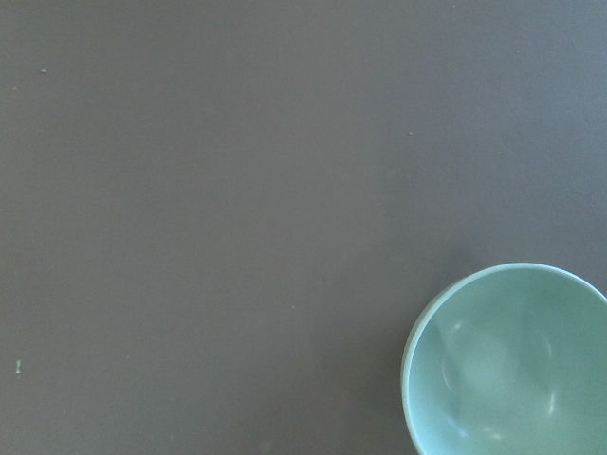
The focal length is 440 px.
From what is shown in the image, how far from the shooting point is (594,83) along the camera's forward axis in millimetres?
283

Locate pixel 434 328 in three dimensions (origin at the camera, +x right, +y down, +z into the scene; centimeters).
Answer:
(7.9, 6.0, 26.7)

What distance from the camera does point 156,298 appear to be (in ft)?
0.874

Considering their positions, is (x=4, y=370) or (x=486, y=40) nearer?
(x=4, y=370)

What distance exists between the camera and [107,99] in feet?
0.885

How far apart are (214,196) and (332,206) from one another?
0.238ft

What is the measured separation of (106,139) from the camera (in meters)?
0.269

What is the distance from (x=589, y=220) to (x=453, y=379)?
0.133 m

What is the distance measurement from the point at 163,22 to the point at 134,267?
15.3 cm

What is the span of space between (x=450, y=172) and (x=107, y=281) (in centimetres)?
22.1

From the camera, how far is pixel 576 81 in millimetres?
283

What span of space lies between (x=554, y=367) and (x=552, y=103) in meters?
0.165

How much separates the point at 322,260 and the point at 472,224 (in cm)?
9.7

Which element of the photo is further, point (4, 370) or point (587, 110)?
point (587, 110)

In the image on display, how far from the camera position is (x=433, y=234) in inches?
10.84

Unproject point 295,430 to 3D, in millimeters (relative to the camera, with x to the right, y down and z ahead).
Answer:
(-5, 122, 267)

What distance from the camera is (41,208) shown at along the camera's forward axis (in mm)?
266

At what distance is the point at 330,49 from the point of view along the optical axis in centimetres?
27.7

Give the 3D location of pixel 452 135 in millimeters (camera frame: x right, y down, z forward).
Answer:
(94, -60, 278)

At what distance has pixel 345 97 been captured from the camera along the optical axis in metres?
0.276
